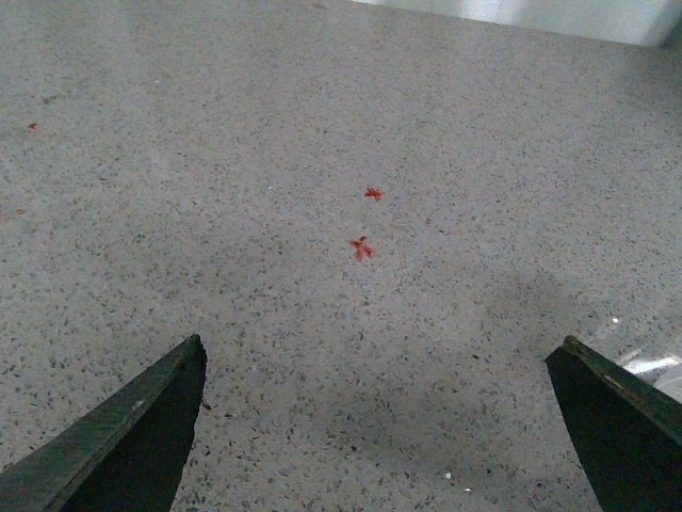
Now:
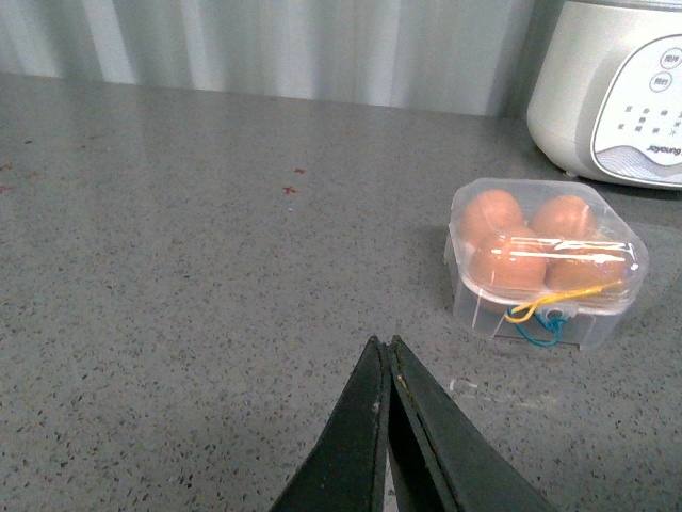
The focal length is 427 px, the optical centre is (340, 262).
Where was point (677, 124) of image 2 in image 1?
out of view
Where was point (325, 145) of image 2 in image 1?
[406, 120]
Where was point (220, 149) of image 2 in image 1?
[245, 131]
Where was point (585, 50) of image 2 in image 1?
out of view
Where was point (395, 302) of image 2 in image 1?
out of view
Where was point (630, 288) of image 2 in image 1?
out of view
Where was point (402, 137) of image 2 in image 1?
[518, 96]
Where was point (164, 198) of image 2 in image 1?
[159, 269]
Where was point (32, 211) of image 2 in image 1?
out of view
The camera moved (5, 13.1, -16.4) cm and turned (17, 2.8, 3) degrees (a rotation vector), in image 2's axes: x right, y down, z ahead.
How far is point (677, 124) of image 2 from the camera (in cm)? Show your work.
In image 1: out of view, so can't triangulate
Depth ≈ 38.9 cm
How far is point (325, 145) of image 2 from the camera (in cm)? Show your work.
In image 1: (406, 120)
Lens distortion: small
Without the rotation = (406, 120) rotated by (-17, -2.8, -3) degrees = (378, 250)
Shift in y = 250 - 145 = 105 px
Pixels from centre = 250 - 262 = -12 px
Depth = (focal length × move down - pixels from centre × move ahead) / shift = (427 × 13.1 - (-12) × (-16.4)) / 105 = (5593.7 - 196.8) / 105 = 5396.9 / 105 = 51.4 cm
